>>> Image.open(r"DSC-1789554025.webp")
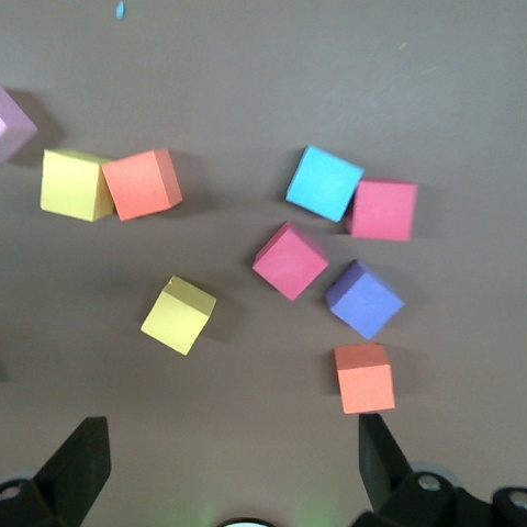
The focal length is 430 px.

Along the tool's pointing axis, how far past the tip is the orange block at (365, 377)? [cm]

31.8 cm

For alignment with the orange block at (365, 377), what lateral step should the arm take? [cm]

right by 13.3 cm

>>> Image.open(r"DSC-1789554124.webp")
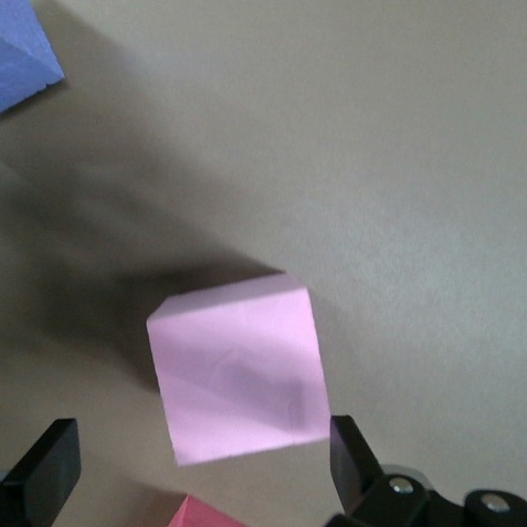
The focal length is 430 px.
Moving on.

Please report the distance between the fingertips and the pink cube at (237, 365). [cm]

2.5 cm

